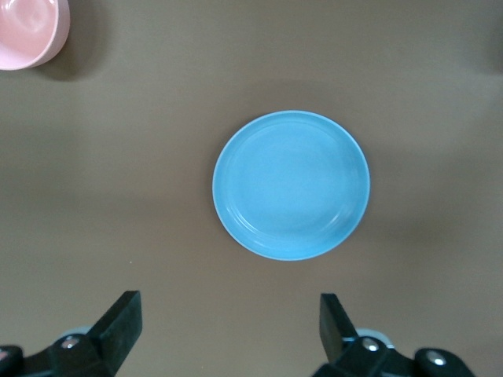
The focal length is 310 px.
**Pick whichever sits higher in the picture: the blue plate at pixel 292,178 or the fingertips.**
the blue plate at pixel 292,178

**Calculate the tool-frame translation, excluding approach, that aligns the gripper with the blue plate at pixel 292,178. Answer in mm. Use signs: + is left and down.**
-65, -46

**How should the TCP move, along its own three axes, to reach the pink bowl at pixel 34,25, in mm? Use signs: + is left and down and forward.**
247, -231, 224

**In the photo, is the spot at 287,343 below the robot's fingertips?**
yes

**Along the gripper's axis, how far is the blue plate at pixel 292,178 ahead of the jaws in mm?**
244

